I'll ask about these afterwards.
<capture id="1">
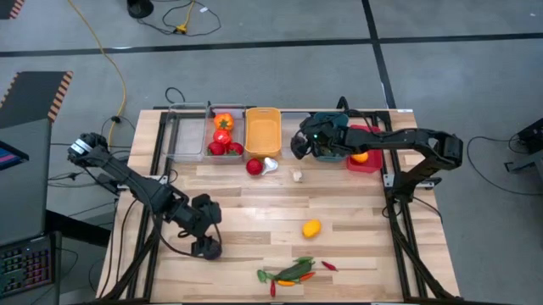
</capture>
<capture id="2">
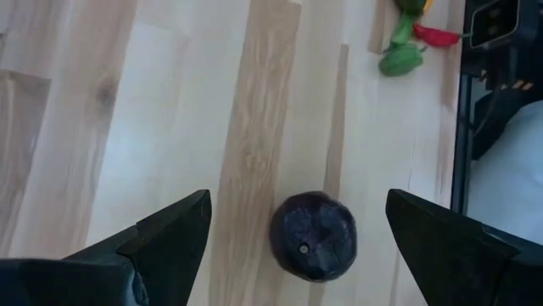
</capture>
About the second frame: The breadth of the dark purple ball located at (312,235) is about 0.065 m.
